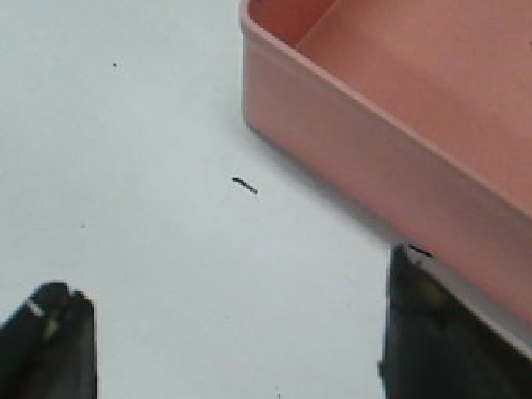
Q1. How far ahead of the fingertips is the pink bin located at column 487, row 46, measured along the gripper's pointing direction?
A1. 34.9cm.

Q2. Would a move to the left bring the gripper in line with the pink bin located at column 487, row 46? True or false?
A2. False.

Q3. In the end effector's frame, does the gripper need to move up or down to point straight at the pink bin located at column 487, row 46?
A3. Down.

